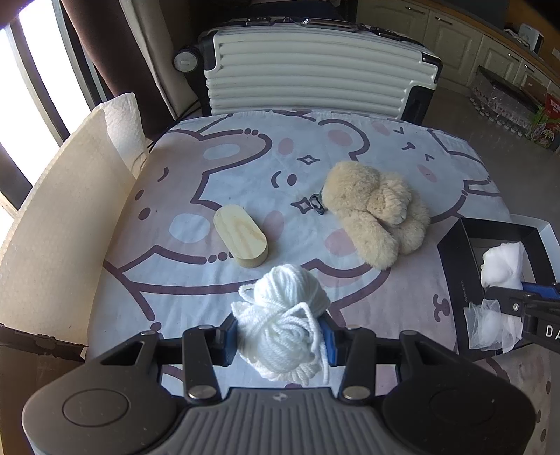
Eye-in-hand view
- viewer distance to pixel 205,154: 17.1 inches
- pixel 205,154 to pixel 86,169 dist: 8.4 inches
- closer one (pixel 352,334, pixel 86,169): pixel 352,334
